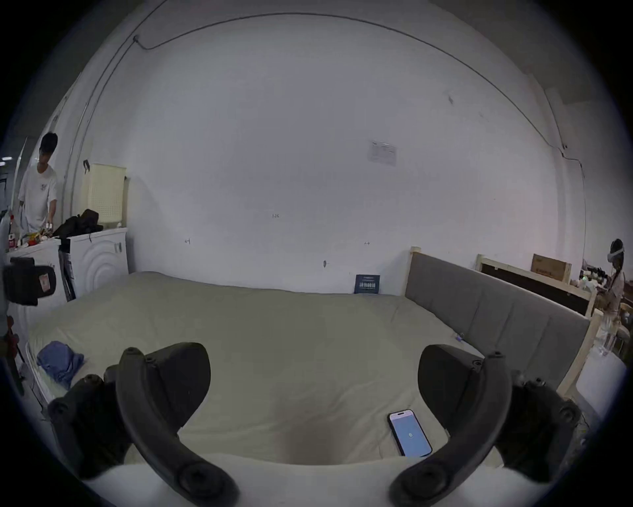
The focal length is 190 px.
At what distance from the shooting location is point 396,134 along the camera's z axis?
110.2cm

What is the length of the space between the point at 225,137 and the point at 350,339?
139.2cm

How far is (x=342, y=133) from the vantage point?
1.08 metres

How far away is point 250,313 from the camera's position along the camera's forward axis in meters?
0.80

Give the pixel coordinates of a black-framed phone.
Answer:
(410,434)

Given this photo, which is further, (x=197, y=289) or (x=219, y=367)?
(x=197, y=289)

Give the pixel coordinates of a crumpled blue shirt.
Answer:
(60,364)

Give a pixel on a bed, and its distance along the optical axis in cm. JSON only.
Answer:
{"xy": [292, 328], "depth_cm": 72.5}

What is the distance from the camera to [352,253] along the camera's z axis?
1218mm

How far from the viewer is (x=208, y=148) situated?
1013 mm

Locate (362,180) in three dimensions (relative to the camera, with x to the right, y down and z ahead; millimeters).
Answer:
(298, -483, 1145)

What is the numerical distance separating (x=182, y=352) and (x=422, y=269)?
1.19 m

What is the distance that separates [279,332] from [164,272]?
44.30 inches

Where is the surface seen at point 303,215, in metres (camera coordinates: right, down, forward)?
(-0.084, -0.241, 1.155)

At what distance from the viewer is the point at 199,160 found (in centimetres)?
102.3

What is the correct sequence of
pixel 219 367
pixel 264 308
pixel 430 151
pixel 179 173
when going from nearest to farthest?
pixel 219 367, pixel 264 308, pixel 179 173, pixel 430 151

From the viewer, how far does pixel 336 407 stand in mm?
365

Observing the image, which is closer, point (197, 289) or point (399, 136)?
point (197, 289)

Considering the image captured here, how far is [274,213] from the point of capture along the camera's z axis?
3.729ft

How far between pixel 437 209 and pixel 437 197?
9.0 cm
